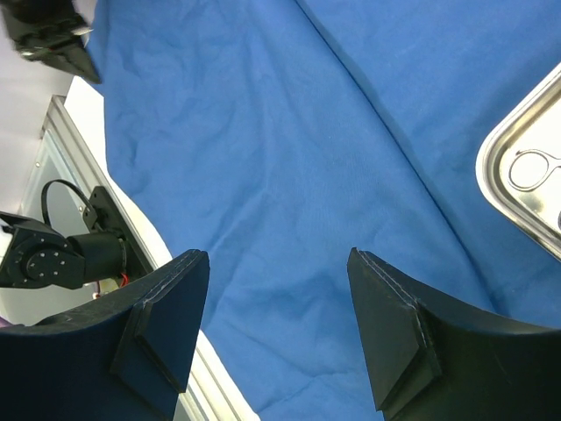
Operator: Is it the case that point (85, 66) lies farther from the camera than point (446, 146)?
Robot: Yes.
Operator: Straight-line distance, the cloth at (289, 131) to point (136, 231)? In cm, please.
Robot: About 26.5 cm.
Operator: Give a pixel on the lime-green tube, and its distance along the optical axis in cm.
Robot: No lime-green tube in view, so I can't say.
